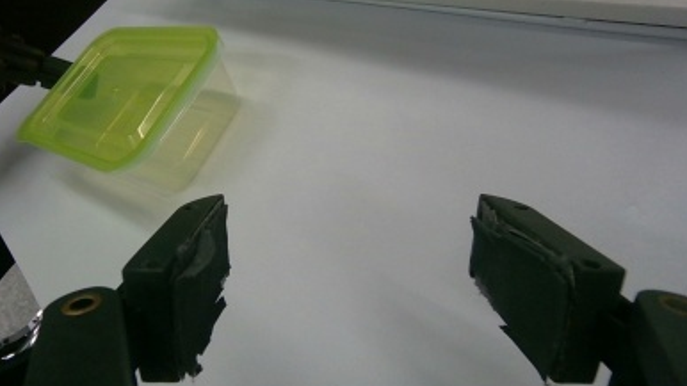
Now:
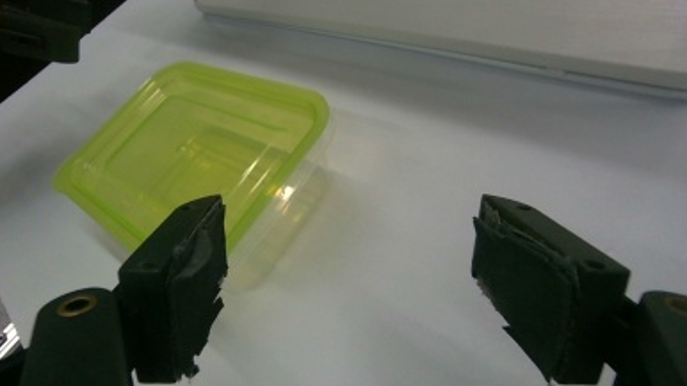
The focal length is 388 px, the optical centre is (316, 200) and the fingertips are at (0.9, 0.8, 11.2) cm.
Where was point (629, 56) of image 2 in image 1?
out of view
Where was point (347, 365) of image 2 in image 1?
[353, 340]
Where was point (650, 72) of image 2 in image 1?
[677, 14]
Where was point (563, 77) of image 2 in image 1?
[581, 25]
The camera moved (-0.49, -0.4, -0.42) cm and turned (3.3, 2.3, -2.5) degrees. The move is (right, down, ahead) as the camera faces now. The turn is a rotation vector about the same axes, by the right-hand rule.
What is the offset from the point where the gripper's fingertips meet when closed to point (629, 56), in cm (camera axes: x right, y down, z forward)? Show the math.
Match in image 1: out of view, so can't triangulate
Depth by eye ≈ 18.2 cm
Right of the camera ≈ 14.8 cm
Down from the camera ≈ -6.9 cm
From the fingertips = (right, down, depth) - fingertips = (14.8, -6.9, 18.2) - (0.9, 0.8, 11.2) = (13.9, -7.7, 7.0) cm
If I closed now, would that point be between the fingertips? no
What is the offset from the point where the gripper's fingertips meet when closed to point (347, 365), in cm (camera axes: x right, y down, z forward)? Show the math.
Match in image 1: (353, 340)
Lens distortion: small, but there's too little parallax to triangulate reliably
Depth by eye ≈ 16.3 cm
Right of the camera = (x - centre x) · depth / focal length = (347 - 316) · 16.3 / 388 = 1.3 cm
Down from the camera = (y - centre y) · depth / focal length = (365 - 200) · 16.3 / 388 = 6.9 cm
From the fingertips = (right, down, depth) - fingertips = (1.3, 6.9, 16.3) - (0.9, 0.8, 11.2) = (0.4, 6.1, 5.1) cm
If I closed now, would that point be between the fingertips? no
